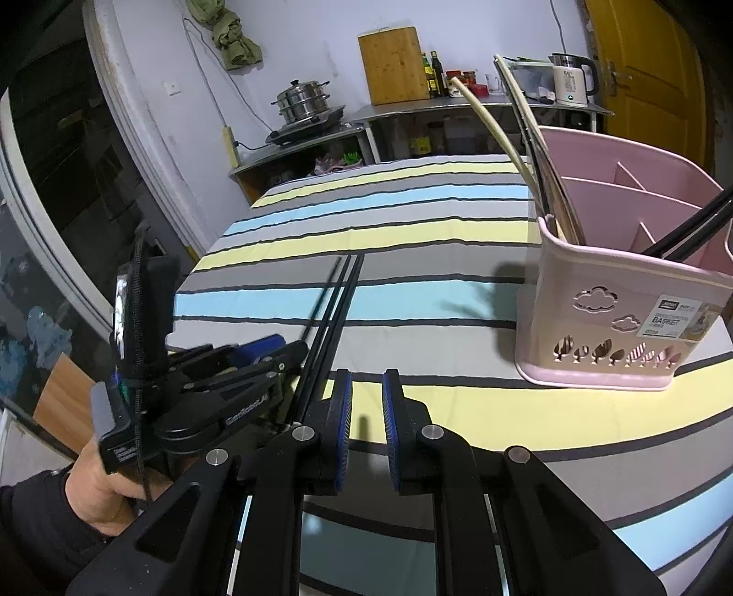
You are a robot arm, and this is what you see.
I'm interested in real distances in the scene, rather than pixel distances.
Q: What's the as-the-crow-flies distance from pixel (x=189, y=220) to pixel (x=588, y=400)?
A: 1.484 m
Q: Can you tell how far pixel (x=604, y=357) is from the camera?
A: 0.126 m
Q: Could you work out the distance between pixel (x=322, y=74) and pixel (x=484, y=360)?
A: 1.706 m
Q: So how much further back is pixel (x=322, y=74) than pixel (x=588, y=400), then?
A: 1.036 m
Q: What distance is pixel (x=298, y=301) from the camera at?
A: 0.294 m
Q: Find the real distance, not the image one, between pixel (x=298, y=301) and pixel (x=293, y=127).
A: 1.178 m
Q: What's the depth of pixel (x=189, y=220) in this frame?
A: 1.127 m
